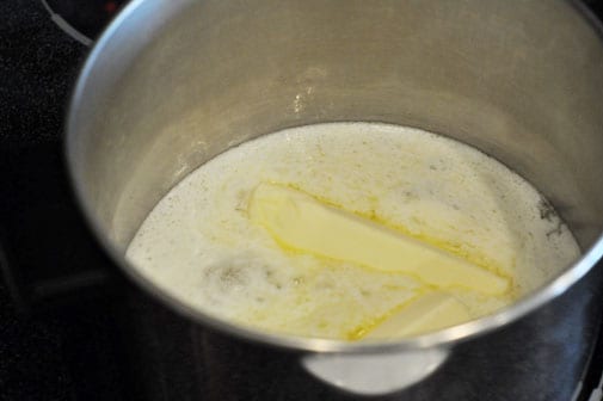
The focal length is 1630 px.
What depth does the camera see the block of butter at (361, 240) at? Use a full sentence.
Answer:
The distance from the camera to the block of butter at (361, 240) is 64.5 centimetres.
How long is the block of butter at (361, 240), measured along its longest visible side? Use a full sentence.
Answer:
The estimated length of the block of butter at (361, 240) is 10.8 centimetres.
